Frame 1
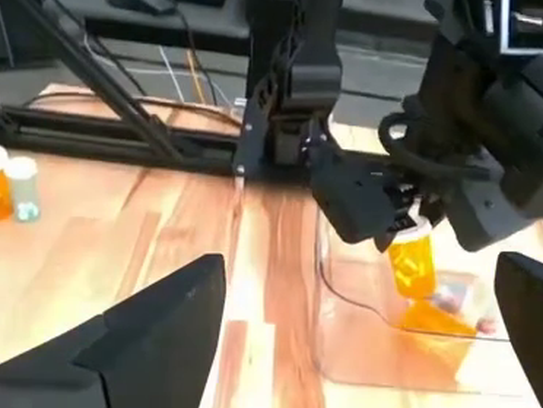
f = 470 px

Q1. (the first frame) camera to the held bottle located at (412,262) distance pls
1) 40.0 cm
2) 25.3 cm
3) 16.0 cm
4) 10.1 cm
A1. 1) 40.0 cm

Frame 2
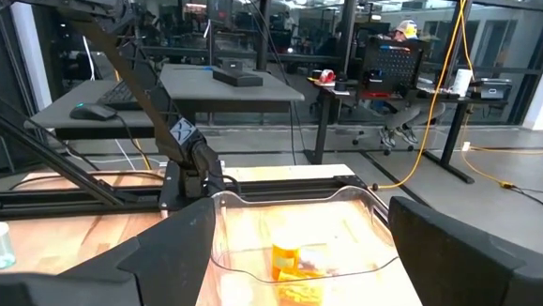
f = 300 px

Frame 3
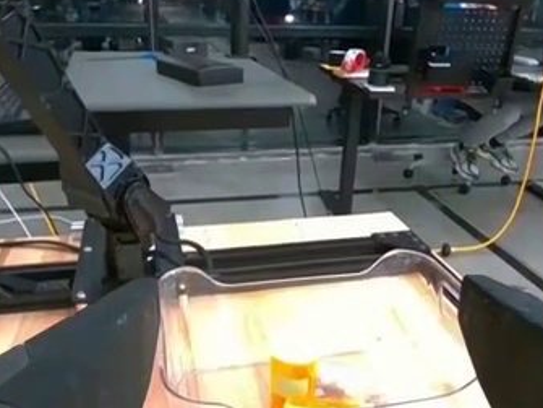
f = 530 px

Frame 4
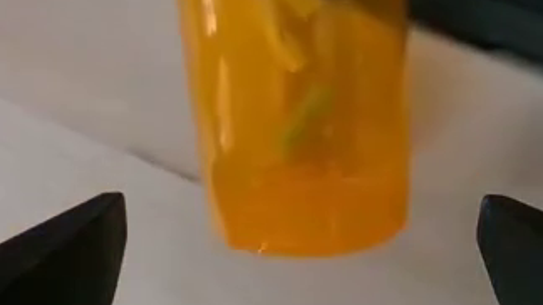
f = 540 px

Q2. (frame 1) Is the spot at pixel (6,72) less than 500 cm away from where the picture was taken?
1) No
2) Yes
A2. 2) Yes

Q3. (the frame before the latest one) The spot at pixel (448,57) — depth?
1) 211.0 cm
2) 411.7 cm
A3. 1) 211.0 cm

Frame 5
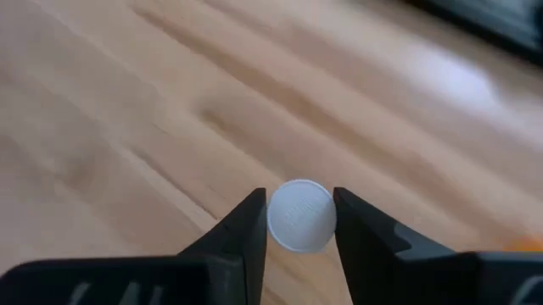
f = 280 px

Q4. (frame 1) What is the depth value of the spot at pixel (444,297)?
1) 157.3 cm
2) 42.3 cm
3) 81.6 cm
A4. 2) 42.3 cm

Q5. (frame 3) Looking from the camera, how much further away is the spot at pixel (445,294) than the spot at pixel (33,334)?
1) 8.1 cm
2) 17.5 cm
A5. 1) 8.1 cm

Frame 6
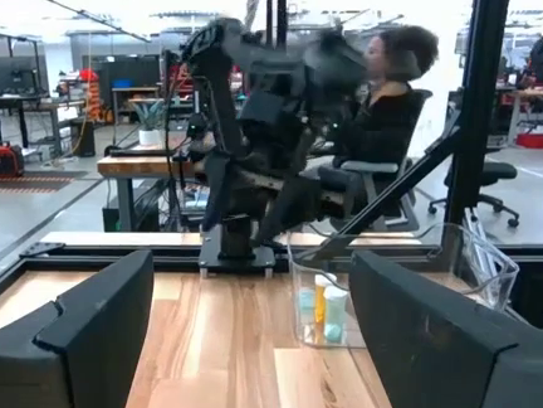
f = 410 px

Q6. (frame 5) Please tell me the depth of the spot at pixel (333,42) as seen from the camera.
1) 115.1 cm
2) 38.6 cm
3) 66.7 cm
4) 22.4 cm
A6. 4) 22.4 cm

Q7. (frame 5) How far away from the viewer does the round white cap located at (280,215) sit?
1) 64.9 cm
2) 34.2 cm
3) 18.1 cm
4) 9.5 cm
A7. 4) 9.5 cm

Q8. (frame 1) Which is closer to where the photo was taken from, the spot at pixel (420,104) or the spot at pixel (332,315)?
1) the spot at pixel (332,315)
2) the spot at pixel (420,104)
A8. 2) the spot at pixel (420,104)

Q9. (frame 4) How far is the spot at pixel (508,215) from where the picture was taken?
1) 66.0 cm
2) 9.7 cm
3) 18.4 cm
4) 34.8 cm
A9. 2) 9.7 cm

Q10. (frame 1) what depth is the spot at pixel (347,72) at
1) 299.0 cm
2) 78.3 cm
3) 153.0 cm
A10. 1) 299.0 cm

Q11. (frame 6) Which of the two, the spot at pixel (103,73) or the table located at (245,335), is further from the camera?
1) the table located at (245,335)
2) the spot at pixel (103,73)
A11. 2) the spot at pixel (103,73)

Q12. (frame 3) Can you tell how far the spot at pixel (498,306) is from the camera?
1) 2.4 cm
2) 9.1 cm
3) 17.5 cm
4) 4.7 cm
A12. 2) 9.1 cm

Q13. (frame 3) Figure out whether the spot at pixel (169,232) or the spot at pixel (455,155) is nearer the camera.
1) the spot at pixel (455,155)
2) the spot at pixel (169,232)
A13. 2) the spot at pixel (169,232)

